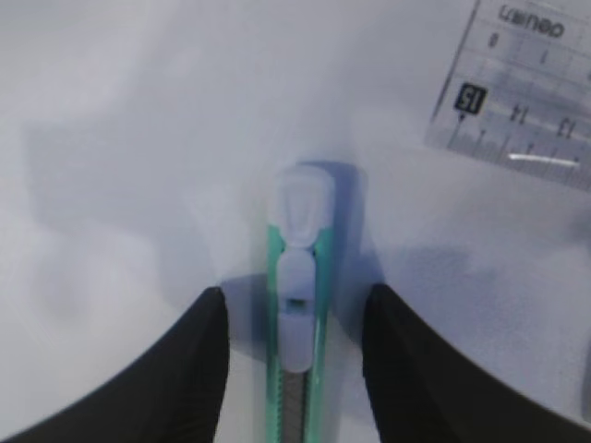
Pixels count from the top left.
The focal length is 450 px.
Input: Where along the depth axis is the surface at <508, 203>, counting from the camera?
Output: 4.3 inches
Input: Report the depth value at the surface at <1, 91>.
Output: 4.3 inches
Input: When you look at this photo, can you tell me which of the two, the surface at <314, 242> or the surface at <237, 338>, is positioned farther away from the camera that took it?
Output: the surface at <237, 338>
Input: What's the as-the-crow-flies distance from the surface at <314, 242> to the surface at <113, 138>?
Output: 2.2 inches
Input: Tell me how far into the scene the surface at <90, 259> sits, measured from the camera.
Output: 4.8 inches
